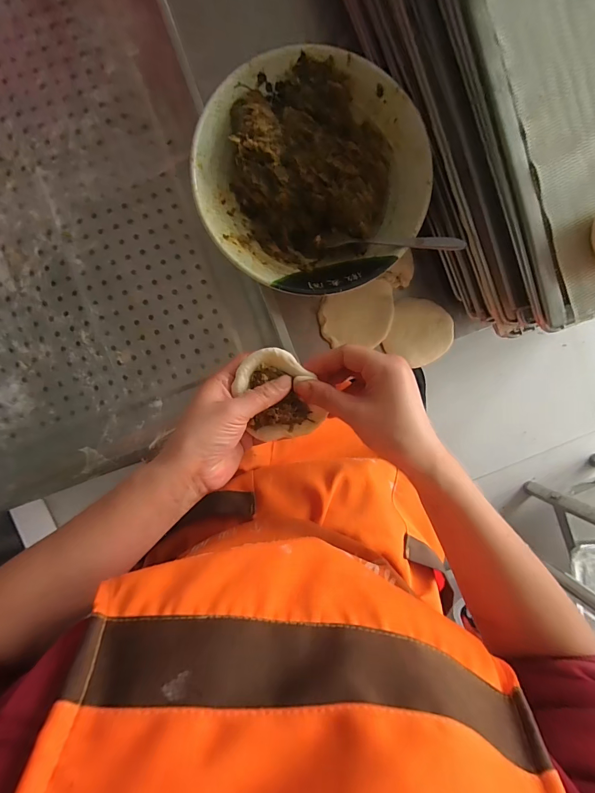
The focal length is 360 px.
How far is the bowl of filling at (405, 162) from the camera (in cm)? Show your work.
Opposite edges: (311, 43), (311, 295)
Actual size ≈ 25.5 cm
Size in the image = 295 − 43 = 252 px
Distance = focal length × actual size ÷ size in the image = 360 × 25.5 ÷ 252 = 36.4 cm
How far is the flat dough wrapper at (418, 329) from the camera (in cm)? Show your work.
Opposite edges: (381, 342), (453, 342)
Actual size ≈ 8.3 cm
Size in the image = 453 − 381 = 72 px
Distance = focal length × actual size ÷ size in the image = 360 × 8.3 ÷ 72 = 41.5 cm
